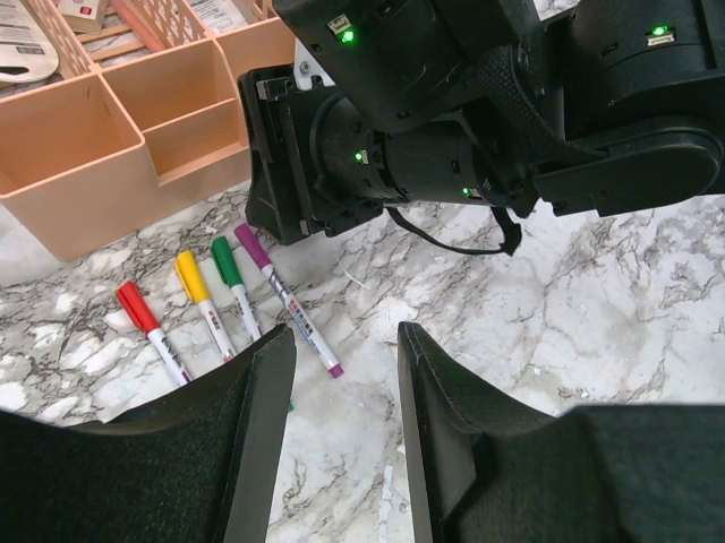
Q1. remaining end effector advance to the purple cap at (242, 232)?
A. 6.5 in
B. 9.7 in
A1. A

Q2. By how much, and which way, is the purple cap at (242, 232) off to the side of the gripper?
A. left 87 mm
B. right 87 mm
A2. A

